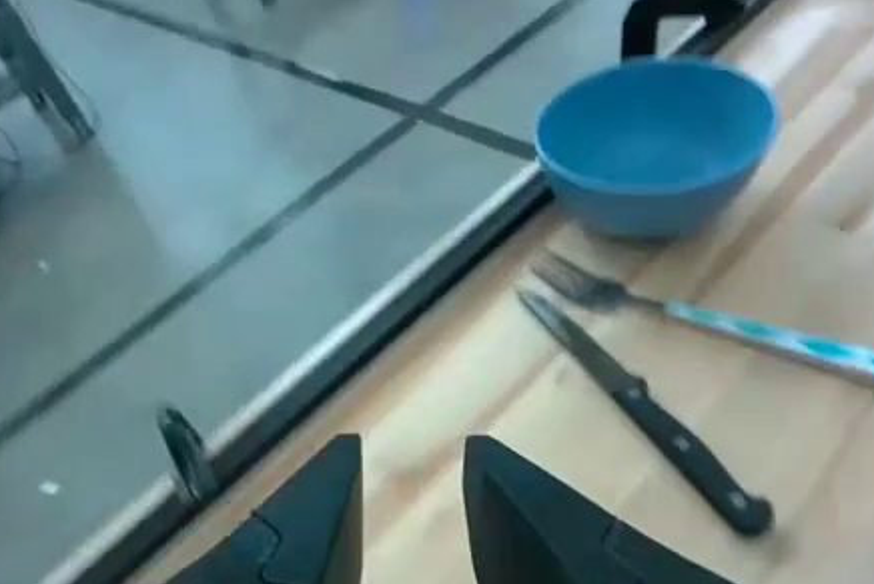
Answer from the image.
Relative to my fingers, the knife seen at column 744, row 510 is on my right.
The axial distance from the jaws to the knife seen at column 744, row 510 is 0.176 m.
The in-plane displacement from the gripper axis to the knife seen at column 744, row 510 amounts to 0.177 m right and 0.124 m down.
